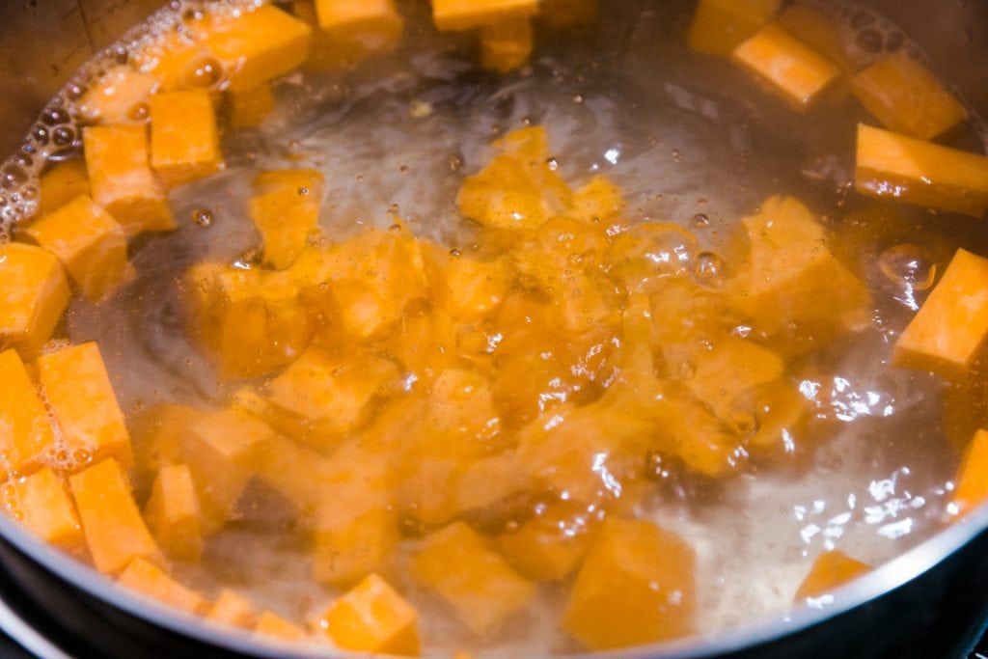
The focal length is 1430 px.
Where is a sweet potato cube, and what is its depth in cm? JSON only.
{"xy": [795, 274], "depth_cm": 30.2}
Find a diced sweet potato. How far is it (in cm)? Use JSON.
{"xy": [632, 588], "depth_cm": 25.8}
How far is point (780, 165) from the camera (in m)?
0.332
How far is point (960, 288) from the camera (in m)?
0.294
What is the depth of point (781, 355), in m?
0.296
